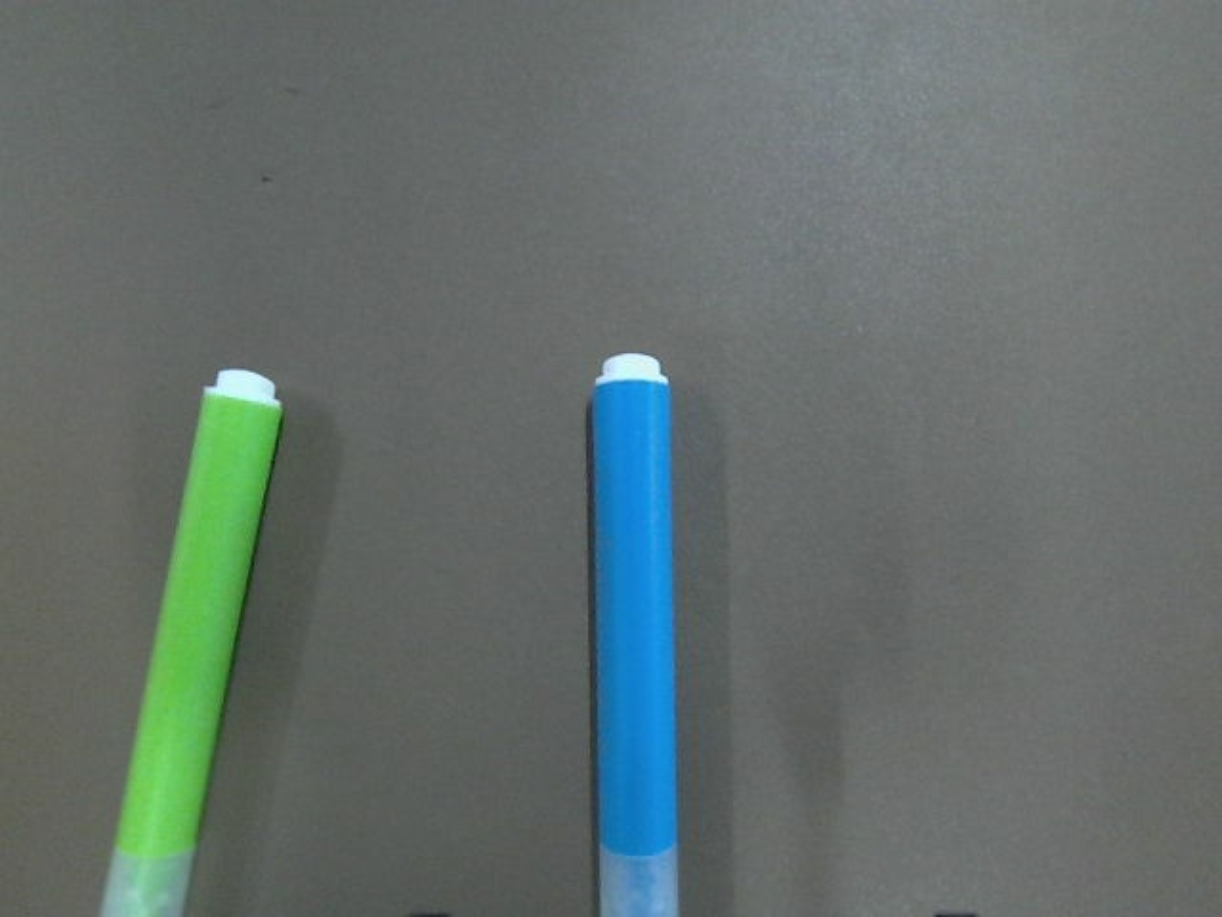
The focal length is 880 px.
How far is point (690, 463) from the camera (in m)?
0.19
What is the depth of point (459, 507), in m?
0.19
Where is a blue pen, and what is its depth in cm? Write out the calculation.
Position in the image: (634, 606)
Edge pixels: (595, 636), (672, 634)
Size in the image = √((672 - 595)² + (636 - 634)²) = 77 px
Actual size ≈ 1.5 cm
Depth = focal length × actual size / size in the image = 880 × 1.5 / 77 = 17.1 cm
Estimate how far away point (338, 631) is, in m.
0.19
